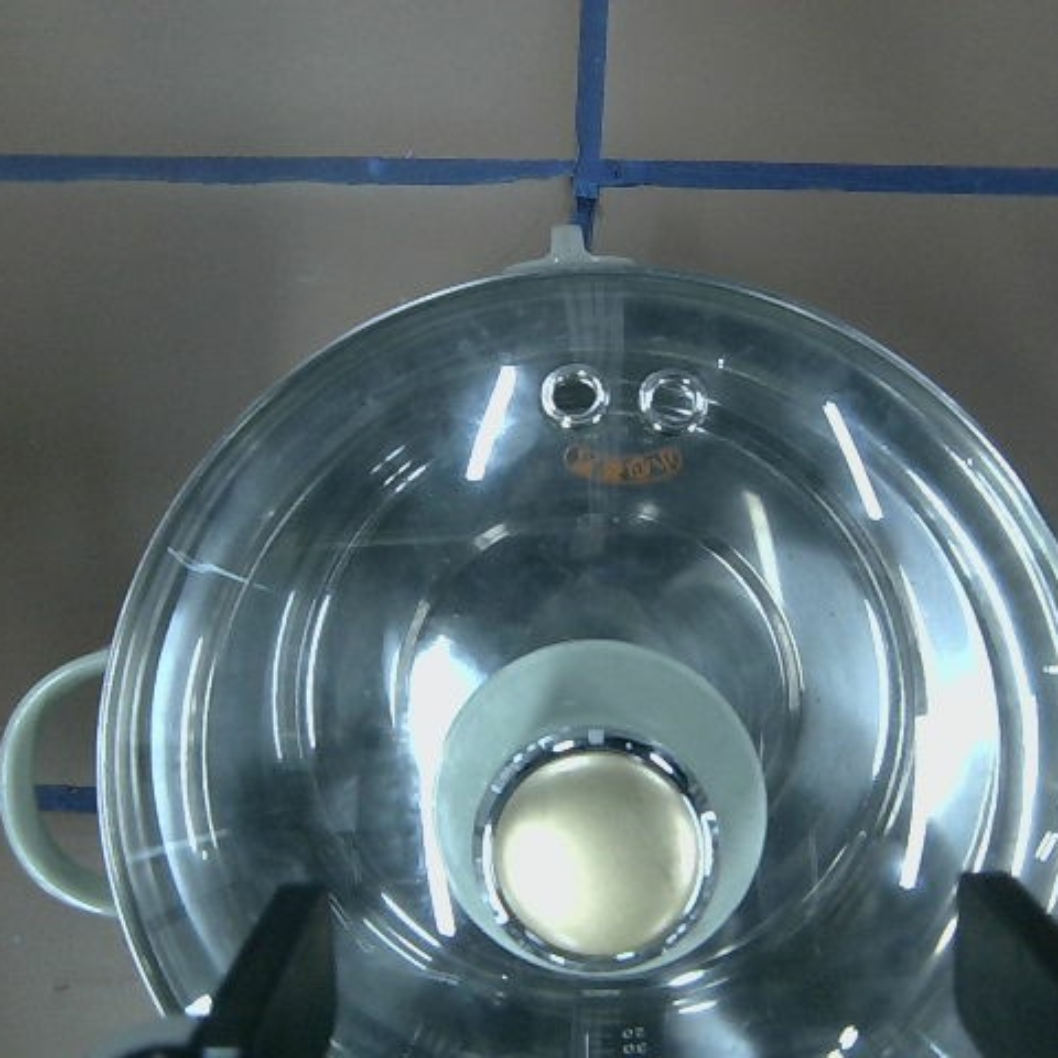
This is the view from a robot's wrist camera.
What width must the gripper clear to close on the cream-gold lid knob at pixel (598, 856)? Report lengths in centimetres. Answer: 3.7 cm.
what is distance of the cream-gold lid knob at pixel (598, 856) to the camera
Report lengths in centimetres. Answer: 18.3 cm.
